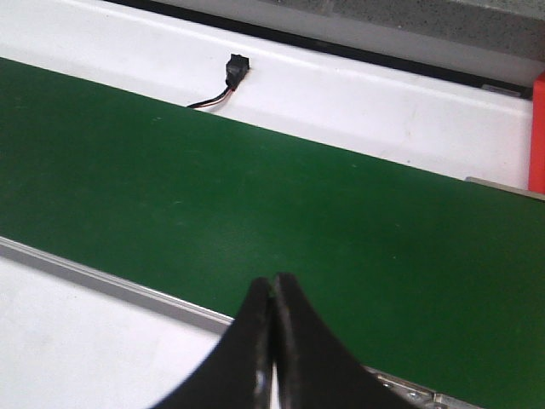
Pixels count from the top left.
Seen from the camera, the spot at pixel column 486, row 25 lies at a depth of 14.9 inches.
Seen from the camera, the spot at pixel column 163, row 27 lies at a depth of 19.8 inches.
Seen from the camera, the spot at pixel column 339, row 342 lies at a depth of 3.2 inches.
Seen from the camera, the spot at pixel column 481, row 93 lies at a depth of 17.3 inches.
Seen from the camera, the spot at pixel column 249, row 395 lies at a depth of 2.5 inches.
